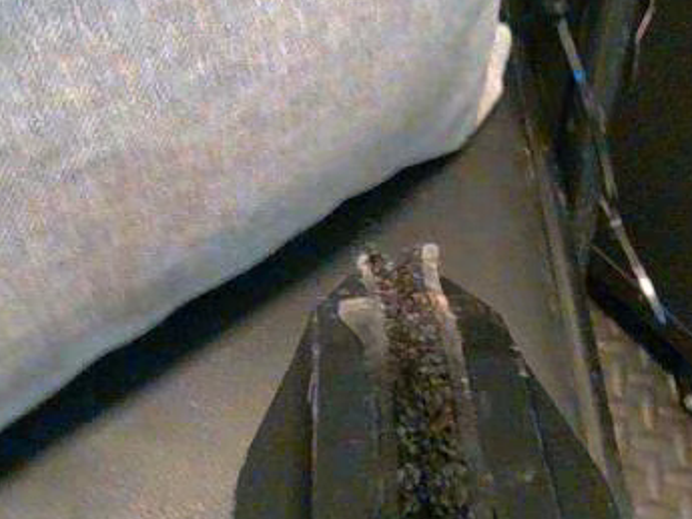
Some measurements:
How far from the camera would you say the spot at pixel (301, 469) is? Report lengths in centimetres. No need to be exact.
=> I'd say 7 centimetres.
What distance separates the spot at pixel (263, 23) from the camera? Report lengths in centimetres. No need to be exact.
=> Depth: 16 centimetres.
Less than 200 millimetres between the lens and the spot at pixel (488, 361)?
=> Yes.
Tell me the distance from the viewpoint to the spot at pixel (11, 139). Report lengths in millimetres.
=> The spot at pixel (11, 139) sits about 139 millimetres away.
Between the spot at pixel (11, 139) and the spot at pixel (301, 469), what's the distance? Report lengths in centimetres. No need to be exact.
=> They're about 9 centimetres apart.
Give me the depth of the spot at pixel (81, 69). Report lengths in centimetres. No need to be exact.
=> Its depth is about 14 centimetres.
